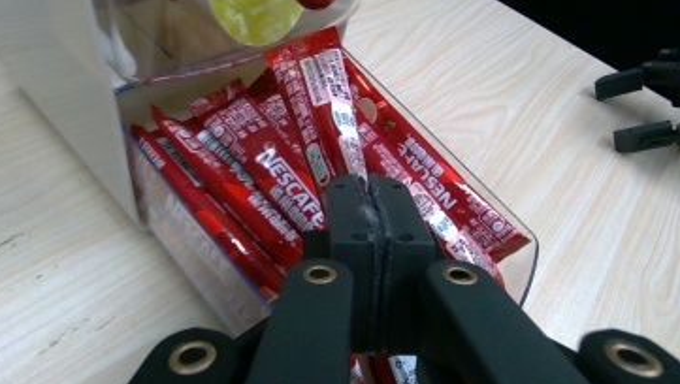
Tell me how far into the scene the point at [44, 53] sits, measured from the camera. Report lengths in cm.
15.9 cm.
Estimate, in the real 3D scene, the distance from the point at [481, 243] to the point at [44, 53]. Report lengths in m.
0.209 m.
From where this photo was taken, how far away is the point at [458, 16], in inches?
18.5 in.
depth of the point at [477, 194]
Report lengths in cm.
20.0 cm.
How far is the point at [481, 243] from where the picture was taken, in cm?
20.1 cm.
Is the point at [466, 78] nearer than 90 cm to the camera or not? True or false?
True.
